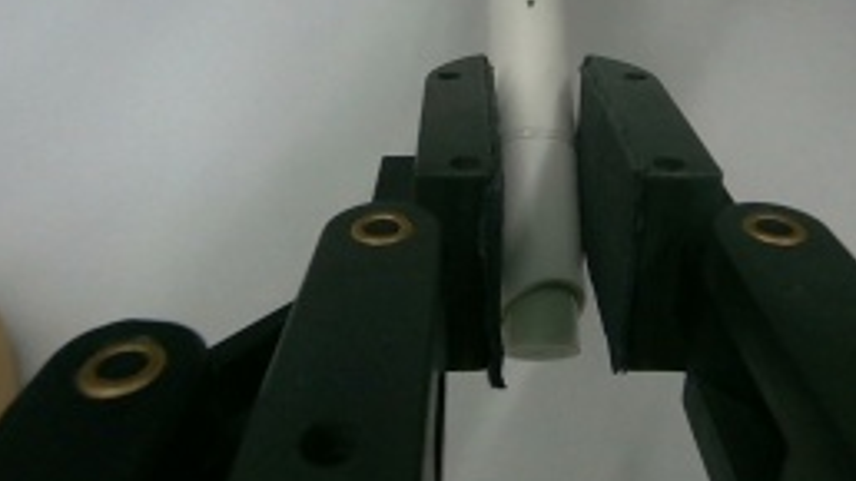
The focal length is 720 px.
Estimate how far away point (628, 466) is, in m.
0.128
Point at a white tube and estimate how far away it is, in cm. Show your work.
Position in the image: (529, 68)
Endpoints: (493, 58), (566, 54)
Size in pixels = √((566 − 493)² + (58 − 54)²) = 73 px
True size ≈ 1.0 cm
Depth = focal length × true size ÷ size in pixels = 720 × 1.0 ÷ 73 = 9.9 cm
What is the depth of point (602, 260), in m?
0.089
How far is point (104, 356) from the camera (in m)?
0.062
